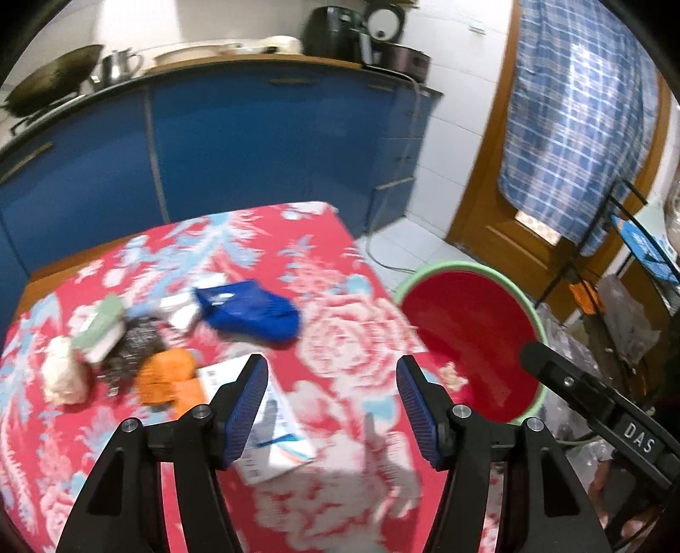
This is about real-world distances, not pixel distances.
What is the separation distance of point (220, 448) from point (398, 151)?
123.5 cm

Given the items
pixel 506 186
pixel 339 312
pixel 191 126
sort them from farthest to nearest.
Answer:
pixel 506 186 → pixel 191 126 → pixel 339 312

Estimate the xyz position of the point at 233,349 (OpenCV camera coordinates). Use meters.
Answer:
(-0.087, 0.050, 0.212)

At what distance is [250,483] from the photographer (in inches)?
4.78

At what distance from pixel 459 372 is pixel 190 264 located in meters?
0.50

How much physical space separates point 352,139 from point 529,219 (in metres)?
0.92

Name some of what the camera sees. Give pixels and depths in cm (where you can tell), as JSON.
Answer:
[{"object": "green-and-white packet", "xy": [100, 327]}, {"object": "blue bag", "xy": [250, 310], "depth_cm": 20.3}, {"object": "orange wrapper", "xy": [165, 374], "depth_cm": 16.3}, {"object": "white printed box", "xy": [272, 429], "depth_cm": 15.1}, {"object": "pale crumpled wad", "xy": [64, 377]}]

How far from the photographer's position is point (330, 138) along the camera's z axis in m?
0.73

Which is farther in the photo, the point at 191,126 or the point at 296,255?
the point at 191,126

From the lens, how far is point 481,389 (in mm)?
417

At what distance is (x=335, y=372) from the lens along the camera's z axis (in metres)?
0.21

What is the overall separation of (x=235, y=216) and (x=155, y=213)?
0.991ft

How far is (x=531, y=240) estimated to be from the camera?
3.346ft

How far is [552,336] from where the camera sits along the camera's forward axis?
1.691 ft

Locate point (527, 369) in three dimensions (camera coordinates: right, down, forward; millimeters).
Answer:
(110, 45, 116)

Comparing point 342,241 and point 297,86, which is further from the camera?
point 297,86

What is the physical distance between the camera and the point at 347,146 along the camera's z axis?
80.8cm

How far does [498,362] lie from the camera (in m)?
0.38
